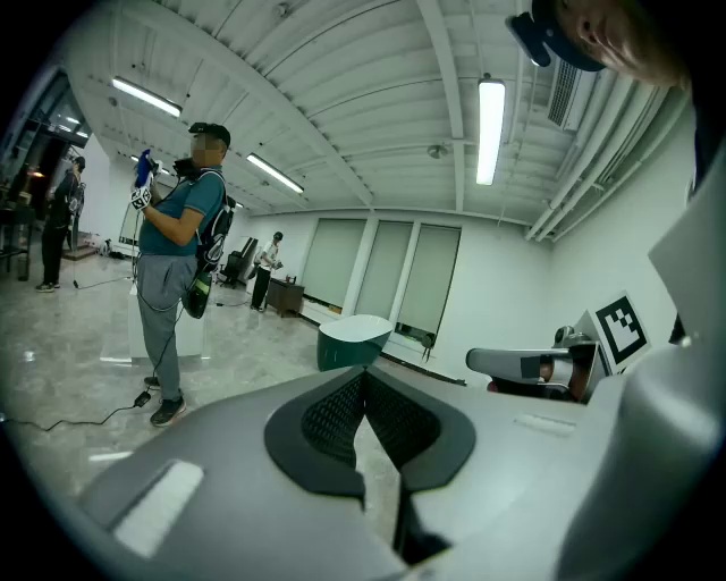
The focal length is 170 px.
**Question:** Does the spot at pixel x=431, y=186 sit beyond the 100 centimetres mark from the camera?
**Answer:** Yes.

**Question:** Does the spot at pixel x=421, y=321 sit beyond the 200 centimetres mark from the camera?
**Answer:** Yes.

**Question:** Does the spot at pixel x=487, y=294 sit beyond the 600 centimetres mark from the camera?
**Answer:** No.

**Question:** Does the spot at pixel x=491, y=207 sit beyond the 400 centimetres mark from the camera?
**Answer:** No.

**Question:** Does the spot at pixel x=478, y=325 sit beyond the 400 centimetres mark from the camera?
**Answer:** No.

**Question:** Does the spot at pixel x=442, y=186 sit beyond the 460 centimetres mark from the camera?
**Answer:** No.

